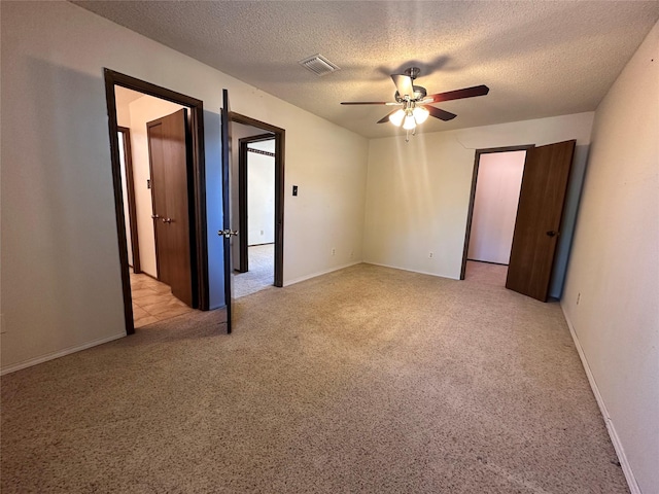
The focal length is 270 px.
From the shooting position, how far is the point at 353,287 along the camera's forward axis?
3928 mm

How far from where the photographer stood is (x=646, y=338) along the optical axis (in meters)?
1.35

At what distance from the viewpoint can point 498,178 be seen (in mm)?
5828

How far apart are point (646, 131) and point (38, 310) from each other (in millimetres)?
4238

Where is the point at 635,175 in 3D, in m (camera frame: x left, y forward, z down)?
(-2.04, 1.82, -0.48)

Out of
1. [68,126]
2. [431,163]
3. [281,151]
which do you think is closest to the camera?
[68,126]

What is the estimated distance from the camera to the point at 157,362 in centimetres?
201

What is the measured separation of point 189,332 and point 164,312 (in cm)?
63

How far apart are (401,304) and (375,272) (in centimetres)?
150

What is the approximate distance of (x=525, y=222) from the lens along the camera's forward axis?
3.80m

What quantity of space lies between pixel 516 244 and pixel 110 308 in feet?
15.8

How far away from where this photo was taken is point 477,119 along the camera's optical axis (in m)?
3.84

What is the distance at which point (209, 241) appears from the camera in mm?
2891

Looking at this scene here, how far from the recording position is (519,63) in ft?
7.54

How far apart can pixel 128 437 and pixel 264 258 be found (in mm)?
4237

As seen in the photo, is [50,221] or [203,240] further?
[203,240]

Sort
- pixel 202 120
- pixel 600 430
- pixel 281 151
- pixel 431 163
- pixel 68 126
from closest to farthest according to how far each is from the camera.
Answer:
1. pixel 600 430
2. pixel 68 126
3. pixel 202 120
4. pixel 281 151
5. pixel 431 163

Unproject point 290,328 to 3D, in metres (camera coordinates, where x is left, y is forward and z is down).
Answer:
(0.37, 2.62, 0.79)

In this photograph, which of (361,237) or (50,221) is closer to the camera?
(50,221)

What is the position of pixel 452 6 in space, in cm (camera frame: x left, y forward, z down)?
(-75, 167, -147)

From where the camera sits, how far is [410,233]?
4.96 metres

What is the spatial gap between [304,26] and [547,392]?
3.04 m
